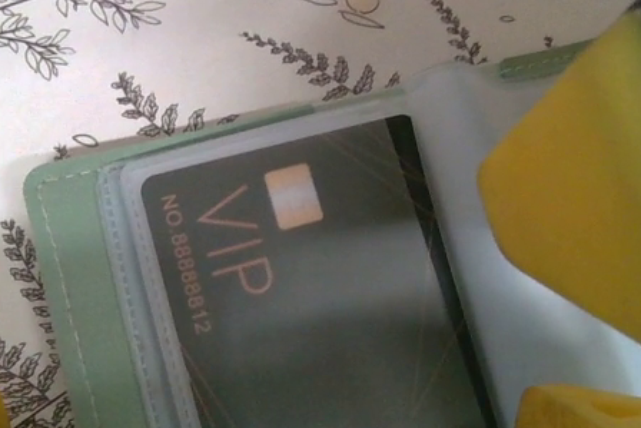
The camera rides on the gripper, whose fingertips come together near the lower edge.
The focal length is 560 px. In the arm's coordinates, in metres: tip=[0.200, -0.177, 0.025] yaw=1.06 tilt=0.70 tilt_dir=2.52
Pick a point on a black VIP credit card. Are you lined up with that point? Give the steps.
Black VIP credit card: at (339, 348)
Spot straight below the gripper: (281, 406)
Error right in the picture ≈ 0.010 m
Error up in the picture ≈ 0.009 m
Picture right, in the arm's axes = (cos(yaw), sin(yaw)) = (cos(1.06), sin(1.06)) = (0.489, 0.872)
Picture up, in the arm's axes = (-sin(yaw), cos(yaw)) = (-0.872, 0.489)
Move = error right × picture right + error up × picture up = 0.010 × (0.489, 0.872) + 0.009 × (-0.872, 0.489) = (-0.003, 0.013) m
Target = tip + move = (0.200, -0.177) + (-0.003, 0.013) = (0.197, -0.164) m
Distance to move = √((-0.003)² + 0.013²) = 0.013 m
Lined up (within 0.02 m)? 0.013 < 0.02, so yes
